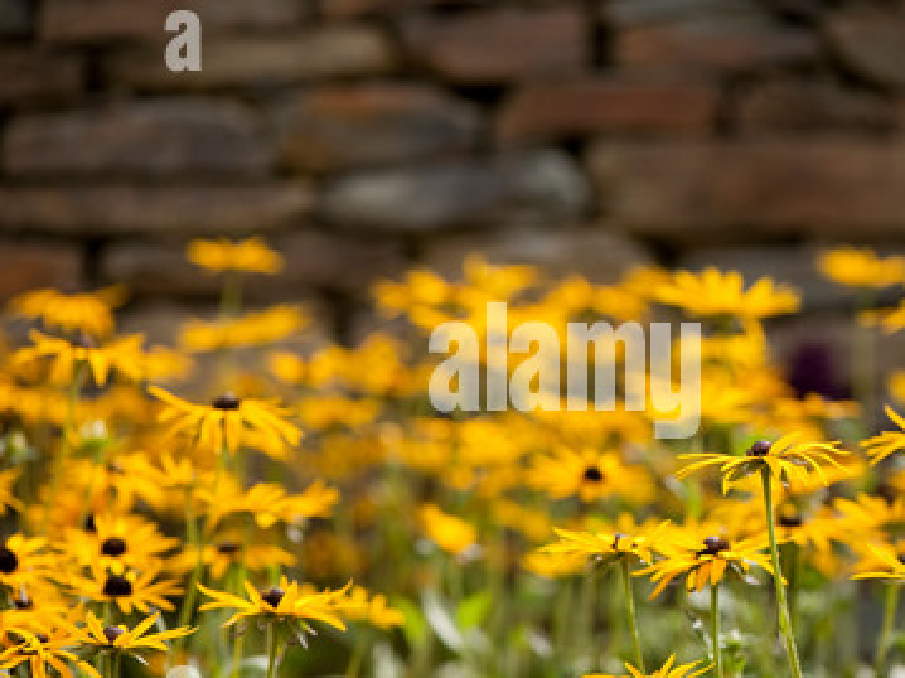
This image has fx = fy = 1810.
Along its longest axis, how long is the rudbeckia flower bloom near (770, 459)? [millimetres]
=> approx. 66 millimetres
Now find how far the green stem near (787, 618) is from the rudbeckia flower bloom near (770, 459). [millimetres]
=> approx. 64 millimetres
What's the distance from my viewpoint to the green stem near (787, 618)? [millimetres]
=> approx. 706 millimetres
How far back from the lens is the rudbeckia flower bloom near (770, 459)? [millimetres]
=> approx. 695 millimetres
